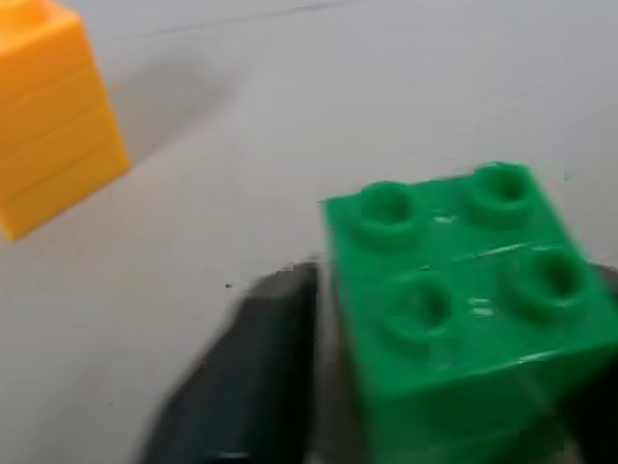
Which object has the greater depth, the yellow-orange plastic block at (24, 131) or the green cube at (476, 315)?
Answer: the yellow-orange plastic block
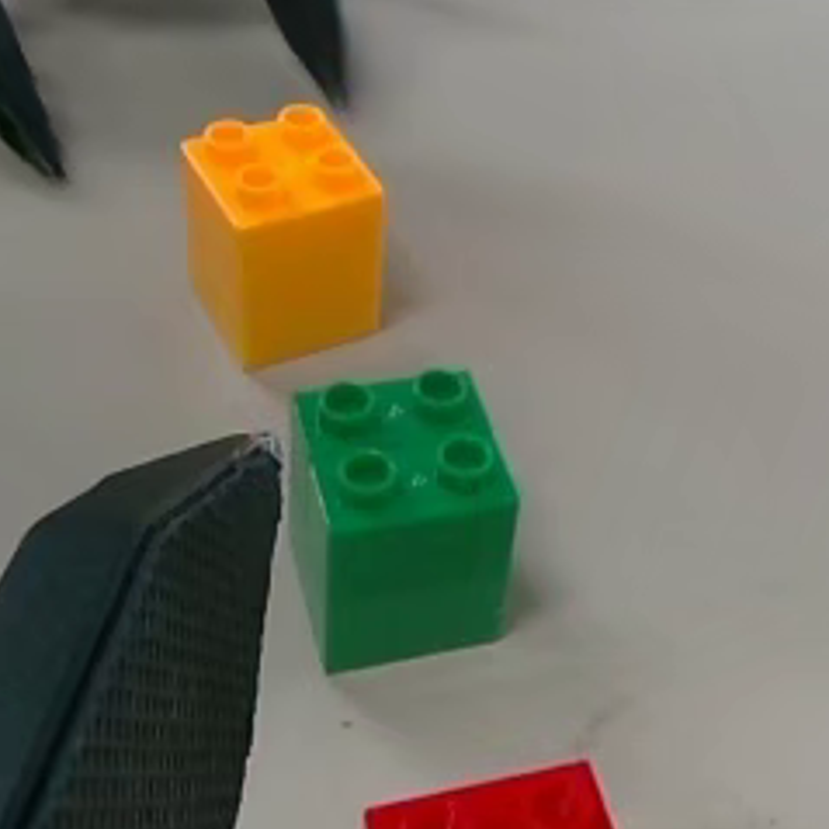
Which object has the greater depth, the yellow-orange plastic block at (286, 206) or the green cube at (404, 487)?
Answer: the yellow-orange plastic block
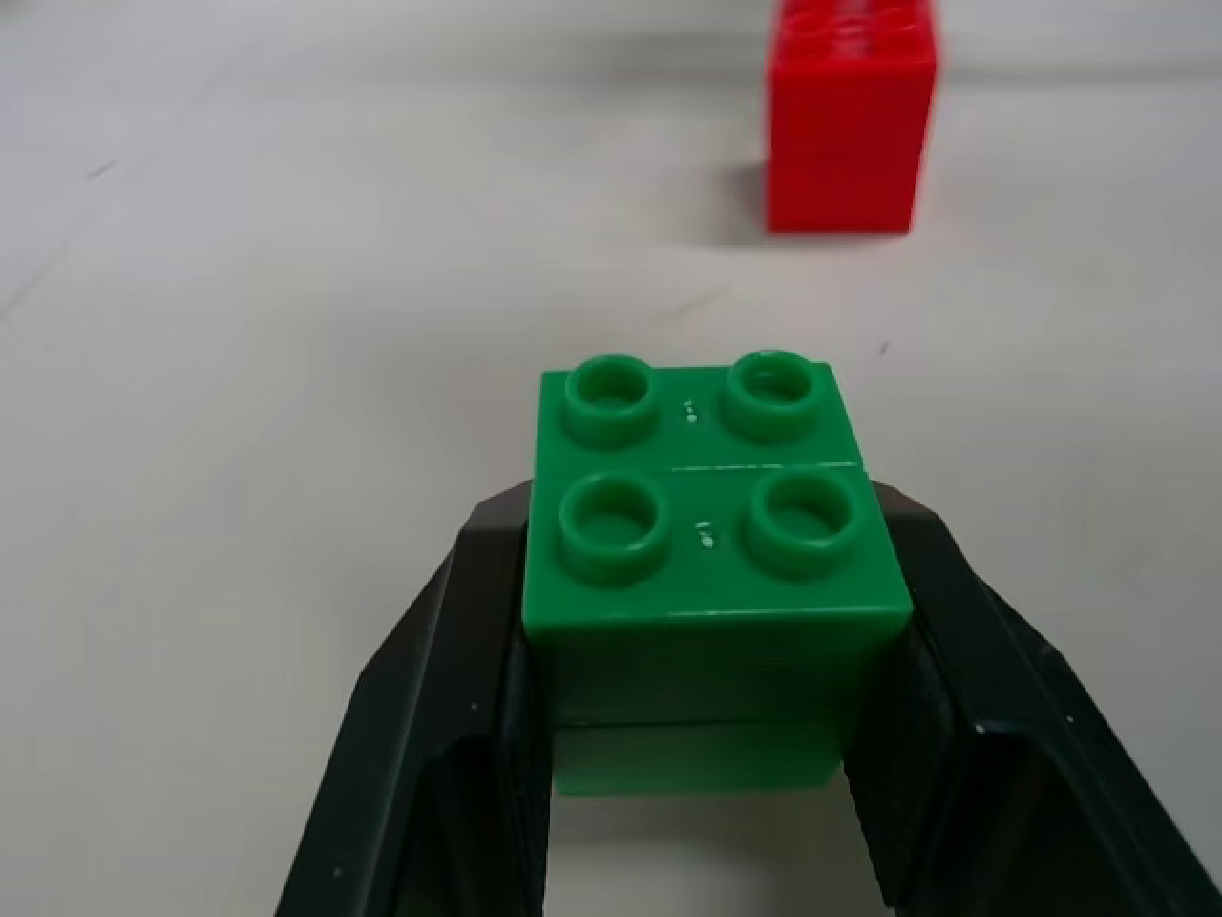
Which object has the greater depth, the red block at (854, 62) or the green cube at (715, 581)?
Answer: the red block
